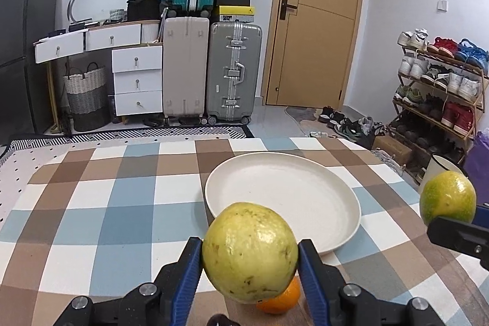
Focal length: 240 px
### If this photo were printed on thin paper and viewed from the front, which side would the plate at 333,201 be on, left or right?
Right

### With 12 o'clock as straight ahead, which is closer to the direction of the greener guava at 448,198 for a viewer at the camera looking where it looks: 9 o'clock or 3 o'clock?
3 o'clock

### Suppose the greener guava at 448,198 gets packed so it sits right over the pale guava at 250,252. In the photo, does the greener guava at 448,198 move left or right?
Left

